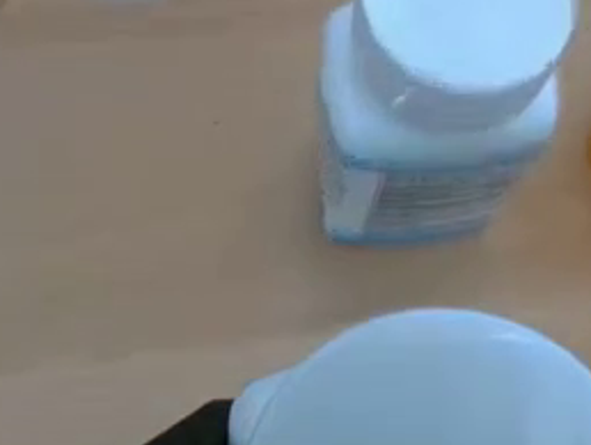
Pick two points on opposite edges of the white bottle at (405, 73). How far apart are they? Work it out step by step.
Actual span ≈ 4.6 cm
Edges: (321, 73), (553, 73)
Span in pixels = 553 − 321 = 232 px
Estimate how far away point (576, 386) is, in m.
0.07
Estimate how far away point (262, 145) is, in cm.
21.0
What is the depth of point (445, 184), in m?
0.16
